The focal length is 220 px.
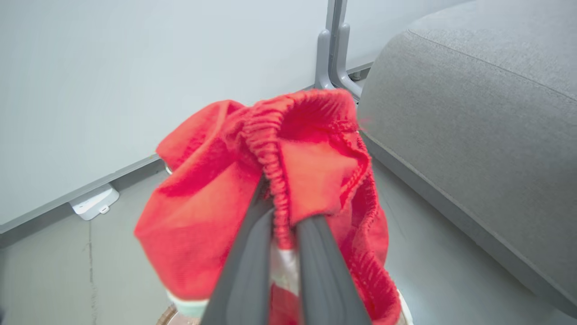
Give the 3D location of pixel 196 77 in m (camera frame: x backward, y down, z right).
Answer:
(-0.488, -0.173, -0.206)

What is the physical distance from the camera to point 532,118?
256 millimetres

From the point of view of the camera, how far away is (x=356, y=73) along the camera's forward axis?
2.720 ft

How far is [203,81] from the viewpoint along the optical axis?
50.3 centimetres

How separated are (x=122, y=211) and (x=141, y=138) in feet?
0.643

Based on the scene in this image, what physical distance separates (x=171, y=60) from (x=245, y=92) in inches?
7.72

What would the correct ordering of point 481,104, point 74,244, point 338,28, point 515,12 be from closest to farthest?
point 481,104
point 515,12
point 74,244
point 338,28

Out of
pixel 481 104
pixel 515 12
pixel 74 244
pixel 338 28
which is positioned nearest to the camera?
pixel 481 104

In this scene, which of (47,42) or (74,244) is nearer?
(47,42)

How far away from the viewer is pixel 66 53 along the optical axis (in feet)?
1.108

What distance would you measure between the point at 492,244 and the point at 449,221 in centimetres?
12.0

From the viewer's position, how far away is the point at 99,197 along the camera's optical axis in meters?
0.525

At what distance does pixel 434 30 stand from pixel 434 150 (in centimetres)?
19.8

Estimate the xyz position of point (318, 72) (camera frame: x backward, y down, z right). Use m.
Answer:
(-0.696, -0.262, 0.097)

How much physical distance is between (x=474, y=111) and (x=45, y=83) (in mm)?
674

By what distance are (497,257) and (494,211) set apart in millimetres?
117

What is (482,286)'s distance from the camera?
1.301ft

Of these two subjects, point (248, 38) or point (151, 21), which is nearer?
point (151, 21)

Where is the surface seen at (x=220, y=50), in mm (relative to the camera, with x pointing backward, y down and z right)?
(-483, -232, -150)

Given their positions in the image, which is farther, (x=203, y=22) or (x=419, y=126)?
(x=203, y=22)

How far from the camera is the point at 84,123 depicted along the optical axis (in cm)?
41.4

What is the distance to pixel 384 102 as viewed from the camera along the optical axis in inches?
16.98

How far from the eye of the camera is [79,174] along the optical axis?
0.467 m
